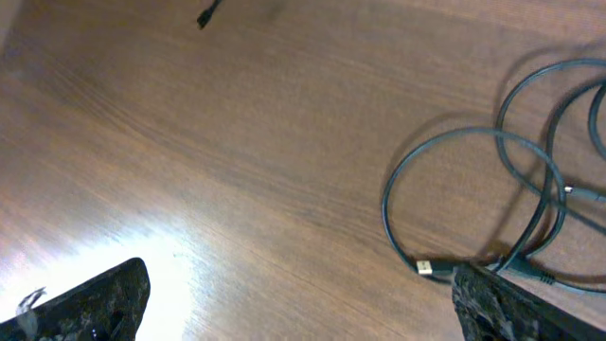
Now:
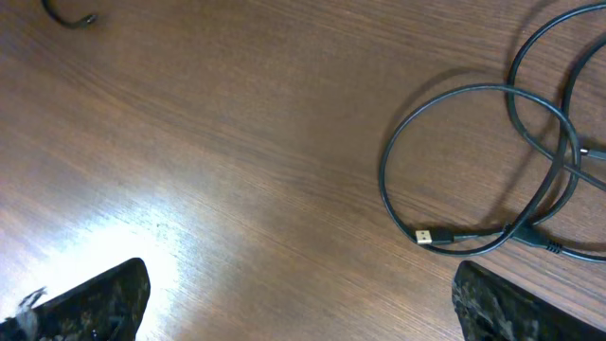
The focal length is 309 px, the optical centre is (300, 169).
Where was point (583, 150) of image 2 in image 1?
[568, 188]
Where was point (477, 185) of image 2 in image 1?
[473, 218]
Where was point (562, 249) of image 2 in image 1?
[555, 281]
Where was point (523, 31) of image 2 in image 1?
[508, 81]
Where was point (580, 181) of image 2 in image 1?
[568, 216]
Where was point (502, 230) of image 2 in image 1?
[498, 261]
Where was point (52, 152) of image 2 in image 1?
[77, 181]
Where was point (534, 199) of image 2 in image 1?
[526, 232]
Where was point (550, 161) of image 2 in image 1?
[538, 197]
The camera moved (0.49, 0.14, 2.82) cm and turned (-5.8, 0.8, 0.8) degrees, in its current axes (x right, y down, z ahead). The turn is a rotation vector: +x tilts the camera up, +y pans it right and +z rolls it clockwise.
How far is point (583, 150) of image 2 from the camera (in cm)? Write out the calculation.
In image 1: (568, 188)
Lens distortion: small
With the camera's turn undone = (568, 188) rotated by (5.8, -0.8, -0.8) degrees = (560, 153)
Shift in x = 560 - 583 = -23 px
Pixels from centre = 560 - 300 = 260 px
Depth = (focal length * move right - pixels from centre * move ahead) / shift = (309 * 0.49 - 260 * 2.82) / (-23) = (151.41 - 733.2) / (-23) = -581.79 / (-23) = 25.3 cm
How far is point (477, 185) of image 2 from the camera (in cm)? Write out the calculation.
In image 1: (473, 218)
Lens distortion: small
With the camera's turn undone = (473, 218) rotated by (5.8, -0.8, -0.8) degrees = (466, 184)
Shift in x = 466 - 477 = -11 px
Pixels from centre = 466 - 300 = 166 px
Depth = (focal length * move right - pixels from centre * move ahead) / shift = (309 * 0.49 - 166 * 2.82) / (-11) = (151.41 - 468.12) / (-11) = -316.71 / (-11) = 28.8 cm
